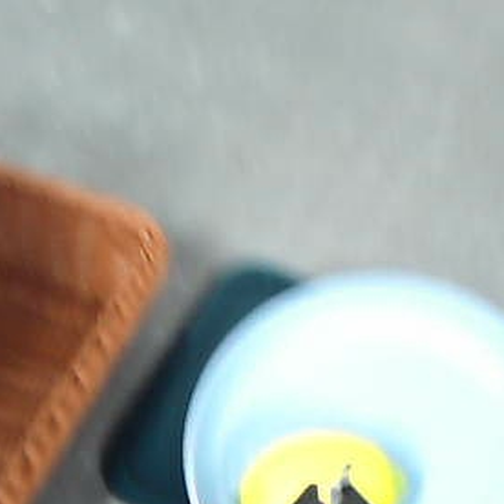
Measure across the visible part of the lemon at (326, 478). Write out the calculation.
Real size ~ 7.4 cm
Edges: (239, 489), (399, 469)
Size in pixels = sqrt((399 - 239)**2 + (489 - 469)**2) = 161 px
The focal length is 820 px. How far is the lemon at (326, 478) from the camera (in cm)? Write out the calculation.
Depth = focal length * real size / size in pixels = 820 * 7.4 / 161 = 37.7 cm
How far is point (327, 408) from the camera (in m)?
0.45
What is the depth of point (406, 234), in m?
0.52
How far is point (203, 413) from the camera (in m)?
0.41
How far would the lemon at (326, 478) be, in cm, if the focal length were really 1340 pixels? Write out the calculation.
Depth = focal length * real size / size in pixels = 1340 * 7.4 / 161 = 61.6 cm
